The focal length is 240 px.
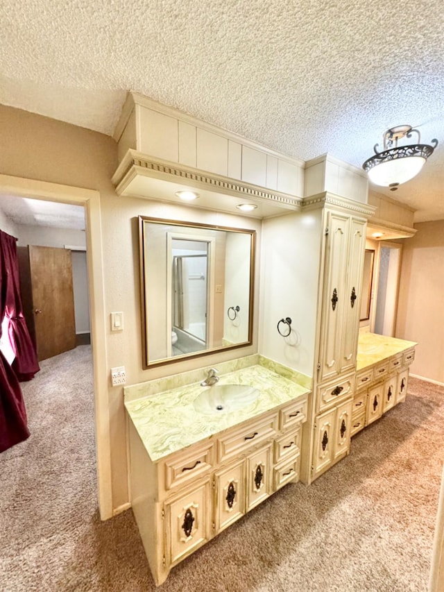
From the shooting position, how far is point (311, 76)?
98cm

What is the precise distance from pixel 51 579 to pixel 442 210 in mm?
4768

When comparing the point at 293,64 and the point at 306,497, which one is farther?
the point at 306,497

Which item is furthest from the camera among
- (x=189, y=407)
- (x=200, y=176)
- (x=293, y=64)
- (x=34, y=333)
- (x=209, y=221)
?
(x=34, y=333)

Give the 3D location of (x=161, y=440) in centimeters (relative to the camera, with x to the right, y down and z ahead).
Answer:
(-31, 75, 123)

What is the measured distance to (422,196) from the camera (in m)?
2.44

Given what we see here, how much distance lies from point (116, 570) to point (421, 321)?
174 inches

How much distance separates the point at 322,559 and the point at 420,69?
247 cm

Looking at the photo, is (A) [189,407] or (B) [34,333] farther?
(B) [34,333]

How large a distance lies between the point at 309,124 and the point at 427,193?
6.12ft

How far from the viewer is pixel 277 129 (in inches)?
53.2

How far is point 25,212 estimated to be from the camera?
3293 mm

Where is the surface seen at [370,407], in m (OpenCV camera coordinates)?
(1.56, 1.16, 2.49)

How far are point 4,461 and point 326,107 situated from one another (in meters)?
3.47

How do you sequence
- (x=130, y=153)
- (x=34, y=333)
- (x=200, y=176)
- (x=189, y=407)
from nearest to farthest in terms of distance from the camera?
1. (x=130, y=153)
2. (x=200, y=176)
3. (x=189, y=407)
4. (x=34, y=333)

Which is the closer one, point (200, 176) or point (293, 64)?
point (293, 64)

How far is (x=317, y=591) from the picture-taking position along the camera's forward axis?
1235mm

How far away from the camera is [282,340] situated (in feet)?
6.53

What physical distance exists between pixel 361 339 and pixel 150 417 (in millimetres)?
2868

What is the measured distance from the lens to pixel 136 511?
155cm

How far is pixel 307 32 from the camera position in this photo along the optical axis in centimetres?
80

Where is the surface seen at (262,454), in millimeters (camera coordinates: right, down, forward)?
(269, 1048, 1575)

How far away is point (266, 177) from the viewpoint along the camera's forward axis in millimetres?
1553
